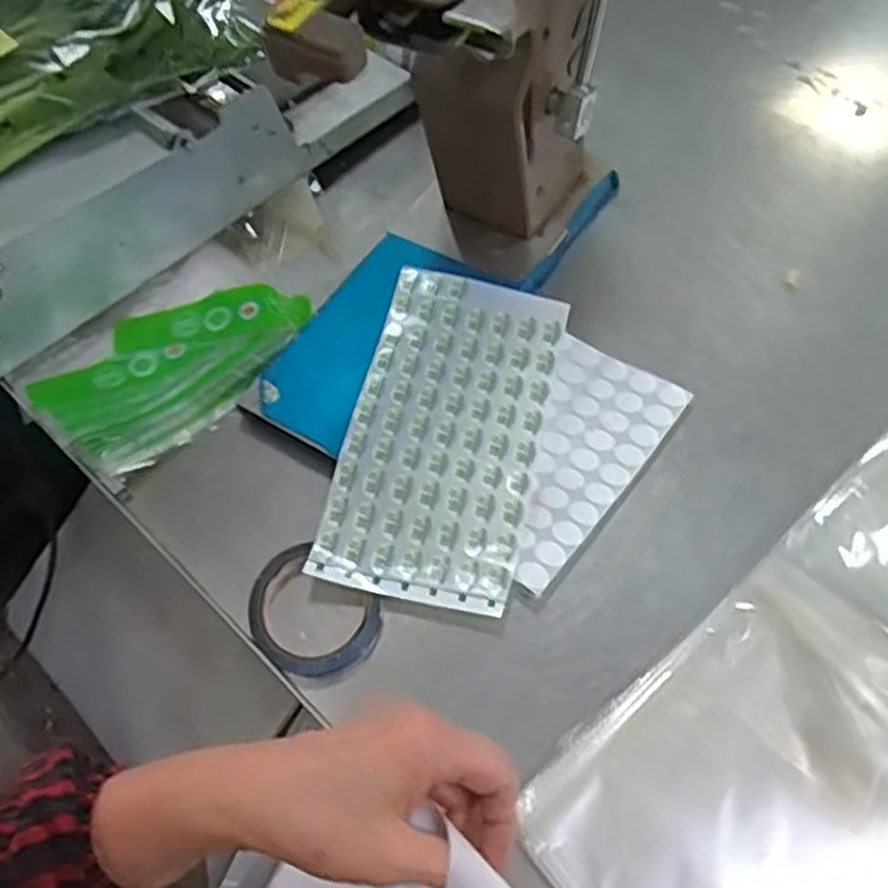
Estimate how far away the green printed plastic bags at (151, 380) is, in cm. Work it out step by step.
Edge pixels: (78, 452), (303, 296)
Actual size ≈ 21.8 cm
Size in pixels = √((303 − 78)² + (452 − 296)²) = 274 px
Focal length ≈ 820 px
Distance = focal length × actual size / size in pixels = 820 × 21.8 / 274 = 65.2 cm
